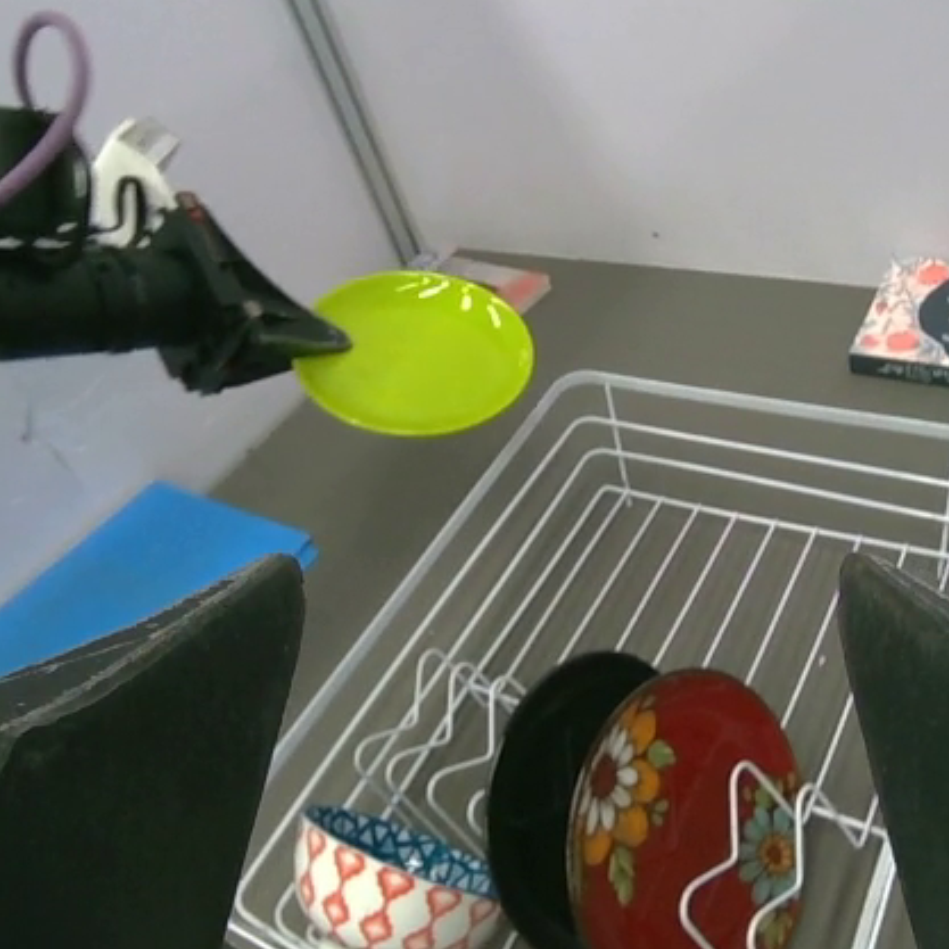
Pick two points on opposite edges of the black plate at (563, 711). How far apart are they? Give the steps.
Physical size: about 13.2 cm
Edges: (522, 935), (591, 655)
Apparent size = sqrt((591 - 522)^2 + (935 - 655)^2) = 288 px
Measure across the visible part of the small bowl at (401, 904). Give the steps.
Physical size: about 9.4 cm
Edges: (296, 881), (492, 934)
Apparent size = sqrt((492 - 296)^2 + (934 - 881)^2) = 203 px
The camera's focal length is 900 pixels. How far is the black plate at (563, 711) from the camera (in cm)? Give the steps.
Depth = focal length * physical size / apparent size = 900 * 13.2 / 288 = 41.2 cm
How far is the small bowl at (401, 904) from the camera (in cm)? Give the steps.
Depth = focal length * physical size / apparent size = 900 * 9.4 / 203 = 41.7 cm
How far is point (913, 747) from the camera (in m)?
0.11
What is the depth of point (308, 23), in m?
0.91
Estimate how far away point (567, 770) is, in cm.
43.2
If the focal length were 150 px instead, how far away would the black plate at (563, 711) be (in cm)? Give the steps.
Depth = focal length * physical size / apparent size = 150 * 13.2 / 288 = 6.9 cm
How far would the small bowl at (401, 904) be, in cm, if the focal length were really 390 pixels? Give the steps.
Depth = focal length * physical size / apparent size = 390 * 9.4 / 203 = 18.1 cm
